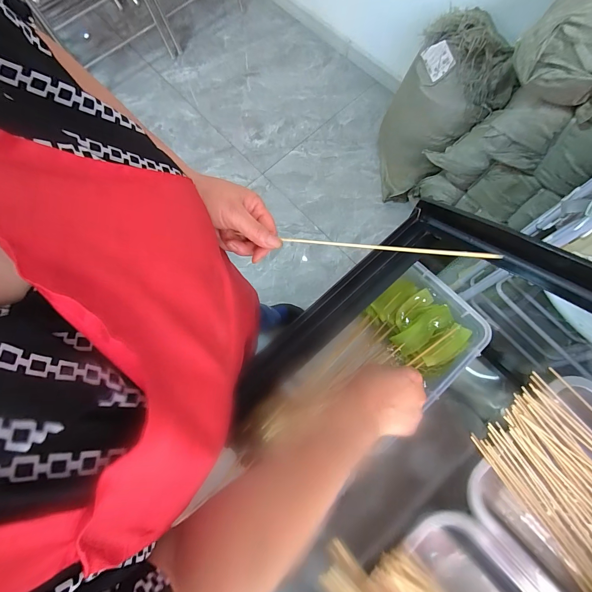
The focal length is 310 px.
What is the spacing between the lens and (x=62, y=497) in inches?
5.31

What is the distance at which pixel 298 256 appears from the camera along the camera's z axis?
1.299 metres

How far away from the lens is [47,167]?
0.151 m

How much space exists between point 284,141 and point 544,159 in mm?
1039

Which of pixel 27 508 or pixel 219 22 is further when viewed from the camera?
pixel 219 22

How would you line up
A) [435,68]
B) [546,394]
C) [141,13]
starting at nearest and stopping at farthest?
[546,394]
[435,68]
[141,13]

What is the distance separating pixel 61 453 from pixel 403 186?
4.329 ft

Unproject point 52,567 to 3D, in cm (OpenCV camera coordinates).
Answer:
(-10.5, 11.7, 13.5)

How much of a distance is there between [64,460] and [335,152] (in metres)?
1.482

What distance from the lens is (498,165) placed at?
0.896 m

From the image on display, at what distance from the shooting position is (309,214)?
135.0 cm

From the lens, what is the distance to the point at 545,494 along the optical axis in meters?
0.331

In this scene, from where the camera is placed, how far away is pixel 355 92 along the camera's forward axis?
144.5 centimetres

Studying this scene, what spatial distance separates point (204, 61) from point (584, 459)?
6.865ft

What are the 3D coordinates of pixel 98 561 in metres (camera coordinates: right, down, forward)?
(-0.097, 0.131, 0.154)

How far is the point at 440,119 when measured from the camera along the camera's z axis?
1.006 metres

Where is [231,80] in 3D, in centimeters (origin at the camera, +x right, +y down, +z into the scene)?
(-33.7, -112.5, 163.1)

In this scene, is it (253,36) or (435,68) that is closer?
(435,68)

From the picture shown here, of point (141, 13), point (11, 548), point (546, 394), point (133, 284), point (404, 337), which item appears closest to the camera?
point (11, 548)

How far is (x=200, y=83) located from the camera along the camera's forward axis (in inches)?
64.57

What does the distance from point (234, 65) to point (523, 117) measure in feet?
4.847

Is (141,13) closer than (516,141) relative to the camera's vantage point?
No

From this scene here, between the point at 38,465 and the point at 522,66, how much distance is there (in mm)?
900
